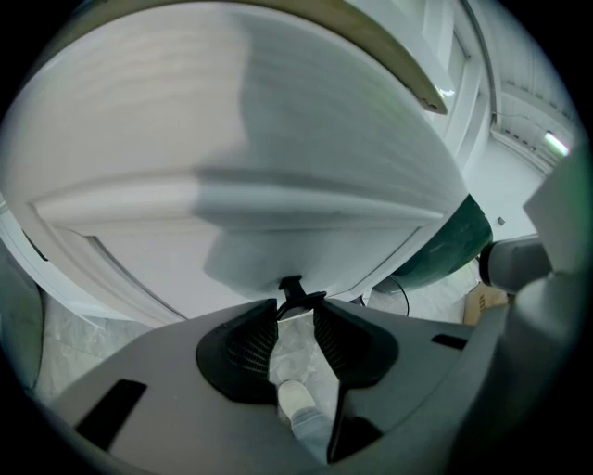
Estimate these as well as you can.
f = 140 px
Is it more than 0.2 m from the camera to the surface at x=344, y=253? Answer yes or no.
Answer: No
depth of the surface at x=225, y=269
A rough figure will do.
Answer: 0.08 m
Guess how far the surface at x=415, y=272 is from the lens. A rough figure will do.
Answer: 0.46 m
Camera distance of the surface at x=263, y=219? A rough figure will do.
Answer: 0.06 m
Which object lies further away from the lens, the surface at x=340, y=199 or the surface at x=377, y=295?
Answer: The surface at x=377, y=295
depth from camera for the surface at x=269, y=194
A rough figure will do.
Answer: 0.05 m
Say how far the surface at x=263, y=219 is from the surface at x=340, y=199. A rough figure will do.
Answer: 0.04 m
